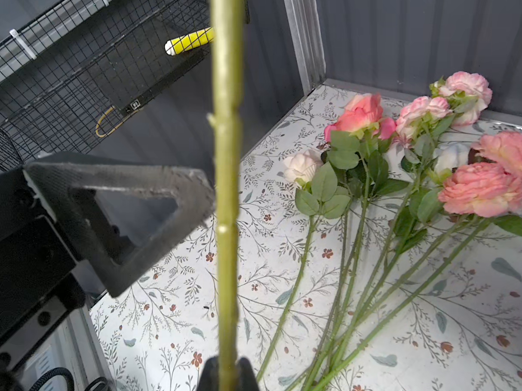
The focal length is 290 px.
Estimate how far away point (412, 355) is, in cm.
33.6
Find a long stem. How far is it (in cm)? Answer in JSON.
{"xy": [314, 222], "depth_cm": 49.0}
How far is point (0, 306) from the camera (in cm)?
10.4
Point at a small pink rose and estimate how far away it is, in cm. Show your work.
Location: (486, 192)
Endpoints: (482, 162), (482, 216)
Span in the image = 216 − 162 = 54 px
Actual span ≈ 6.2 cm
Depth = focal length × actual span ÷ span in the image = 290 × 6.2 ÷ 54 = 33.3 cm
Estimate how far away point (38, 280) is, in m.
0.118
